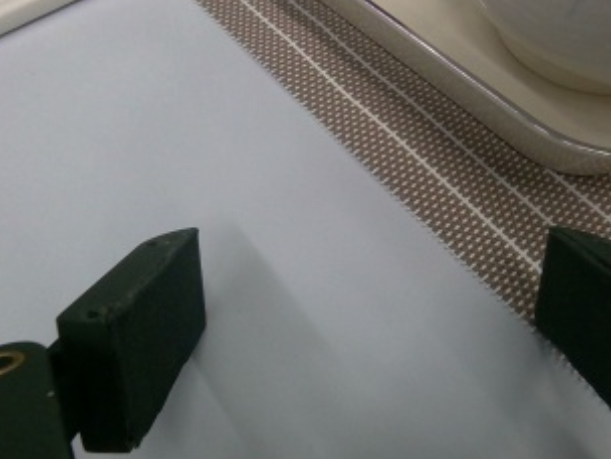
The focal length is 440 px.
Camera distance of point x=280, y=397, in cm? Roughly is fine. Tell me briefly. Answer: The range from the camera to point x=280, y=397 is 10 cm.
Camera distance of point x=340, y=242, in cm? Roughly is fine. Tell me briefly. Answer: The range from the camera to point x=340, y=242 is 11 cm.
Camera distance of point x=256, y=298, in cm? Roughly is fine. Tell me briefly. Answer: The range from the camera to point x=256, y=298 is 11 cm.
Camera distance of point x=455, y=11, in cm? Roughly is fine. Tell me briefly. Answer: The range from the camera to point x=455, y=11 is 14 cm.
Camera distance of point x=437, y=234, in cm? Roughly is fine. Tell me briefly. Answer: The range from the camera to point x=437, y=234 is 11 cm.
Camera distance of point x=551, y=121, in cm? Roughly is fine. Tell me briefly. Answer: The range from the camera to point x=551, y=121 is 12 cm.
